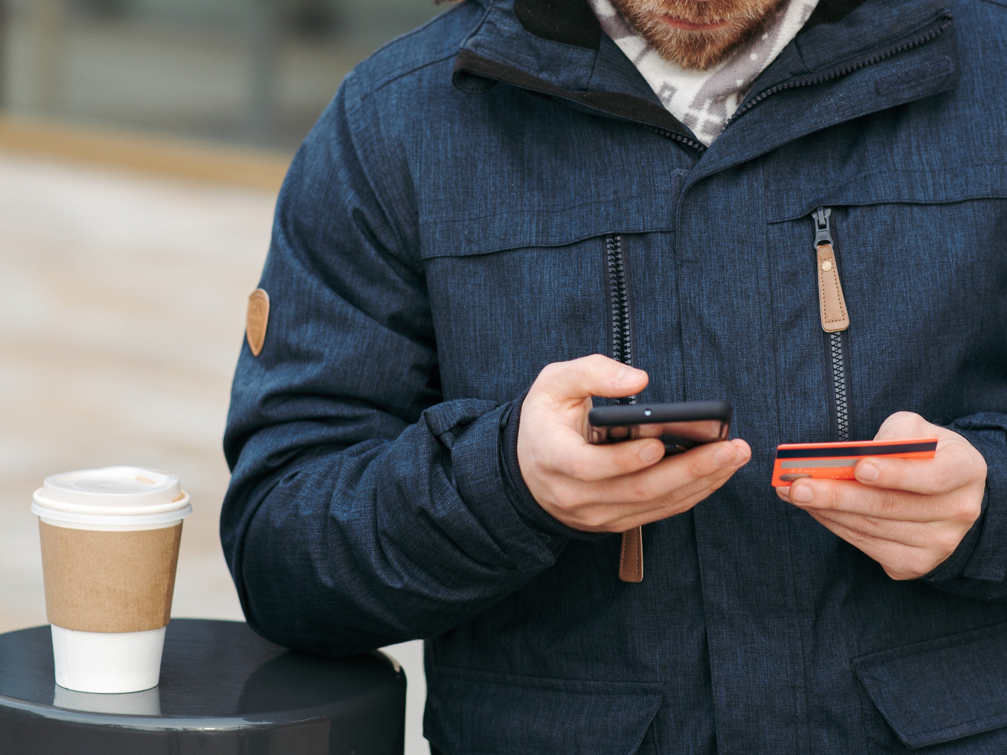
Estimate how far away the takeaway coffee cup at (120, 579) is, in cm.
330.1
